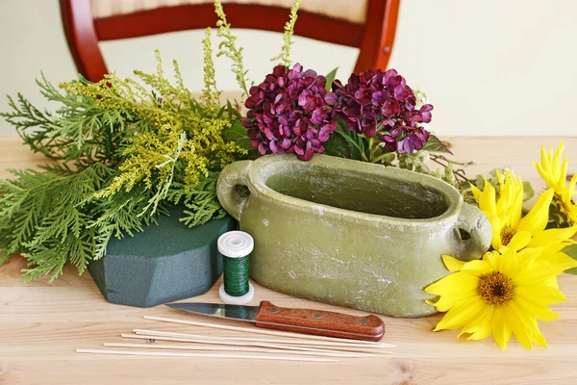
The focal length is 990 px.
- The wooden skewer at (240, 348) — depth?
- 91.0 cm
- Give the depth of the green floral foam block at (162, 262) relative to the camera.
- 93.2 cm
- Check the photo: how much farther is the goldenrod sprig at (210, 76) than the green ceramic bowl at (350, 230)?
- 14.2 cm
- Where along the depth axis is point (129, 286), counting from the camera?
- 94.4 cm
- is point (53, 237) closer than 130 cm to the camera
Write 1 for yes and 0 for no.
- 1
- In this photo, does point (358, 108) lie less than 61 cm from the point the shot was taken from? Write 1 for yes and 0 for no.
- 0
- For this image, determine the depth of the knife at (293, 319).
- 92.4 cm
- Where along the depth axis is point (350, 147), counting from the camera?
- 103.0 cm
